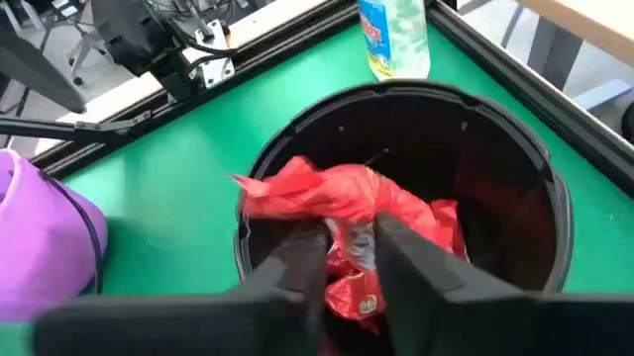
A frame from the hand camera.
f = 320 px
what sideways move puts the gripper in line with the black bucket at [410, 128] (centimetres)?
6 centimetres to the right
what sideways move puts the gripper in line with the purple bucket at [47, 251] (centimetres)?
28 centimetres to the left
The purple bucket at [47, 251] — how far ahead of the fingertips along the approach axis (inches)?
7 inches
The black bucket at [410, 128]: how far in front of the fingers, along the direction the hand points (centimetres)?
14 centimetres
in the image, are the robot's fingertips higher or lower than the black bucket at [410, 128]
lower
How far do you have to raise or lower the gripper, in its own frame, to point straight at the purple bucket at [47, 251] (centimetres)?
13 centimetres down
